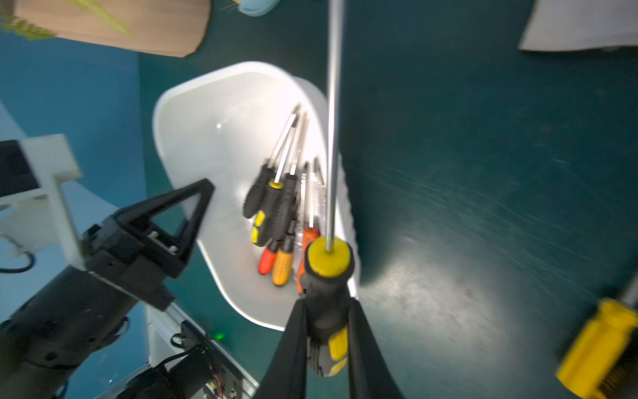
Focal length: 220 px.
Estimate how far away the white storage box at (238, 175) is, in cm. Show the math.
Real span ≈ 23.0 cm
Edge pixels: (237, 311), (240, 63)
Span in pixels = √((240 - 237)² + (311 - 63)²) = 248 px
Depth = focal length × real span / span in pixels = 220 × 23.0 / 248 = 20.4 cm
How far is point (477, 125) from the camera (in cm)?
18.3
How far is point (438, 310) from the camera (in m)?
0.22
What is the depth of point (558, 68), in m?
0.15
